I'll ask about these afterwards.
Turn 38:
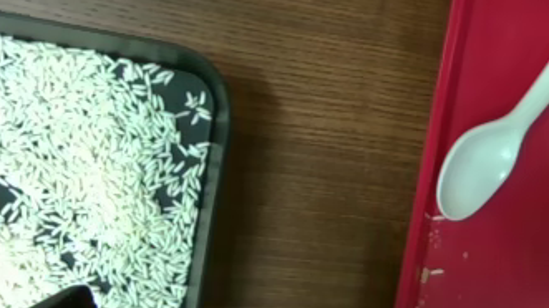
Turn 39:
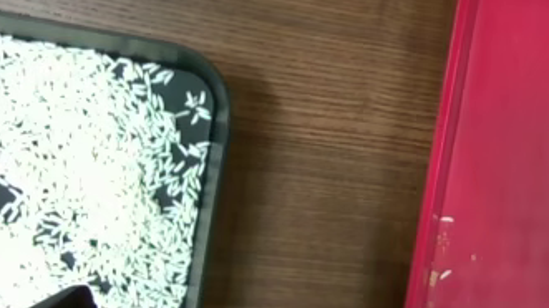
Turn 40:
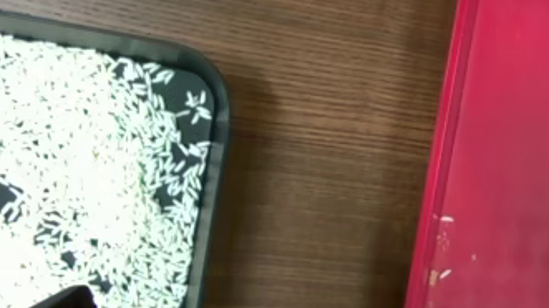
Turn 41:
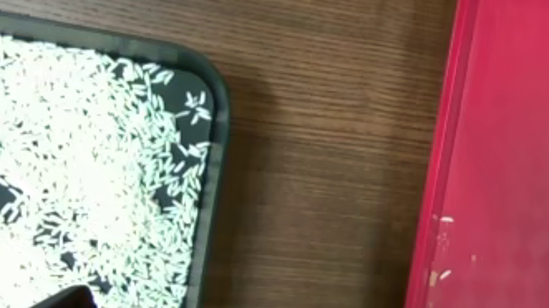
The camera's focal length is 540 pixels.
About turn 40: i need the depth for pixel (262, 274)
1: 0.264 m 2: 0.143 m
1
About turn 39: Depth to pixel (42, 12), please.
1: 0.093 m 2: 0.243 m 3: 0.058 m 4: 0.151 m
2
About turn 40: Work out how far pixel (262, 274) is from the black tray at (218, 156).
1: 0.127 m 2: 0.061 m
2
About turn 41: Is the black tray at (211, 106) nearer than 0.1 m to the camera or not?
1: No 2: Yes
1
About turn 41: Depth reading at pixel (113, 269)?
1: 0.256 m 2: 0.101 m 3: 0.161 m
1
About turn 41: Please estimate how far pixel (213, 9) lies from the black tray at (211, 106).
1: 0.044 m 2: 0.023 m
1
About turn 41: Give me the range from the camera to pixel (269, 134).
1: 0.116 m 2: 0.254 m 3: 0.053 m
2
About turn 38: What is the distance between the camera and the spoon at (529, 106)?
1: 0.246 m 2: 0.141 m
1
